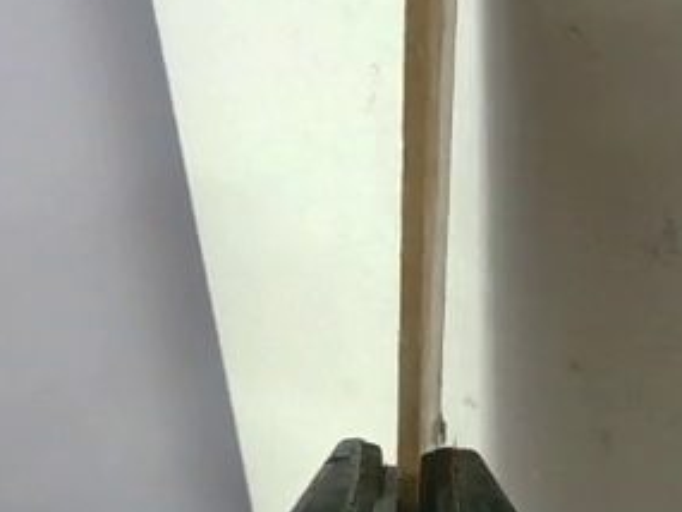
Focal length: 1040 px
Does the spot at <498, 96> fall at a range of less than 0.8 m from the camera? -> yes
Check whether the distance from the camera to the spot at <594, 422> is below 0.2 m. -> no
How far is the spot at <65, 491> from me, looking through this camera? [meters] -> approximately 0.640 m
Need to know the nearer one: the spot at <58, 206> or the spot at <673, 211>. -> the spot at <673, 211>
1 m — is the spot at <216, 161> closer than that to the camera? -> yes
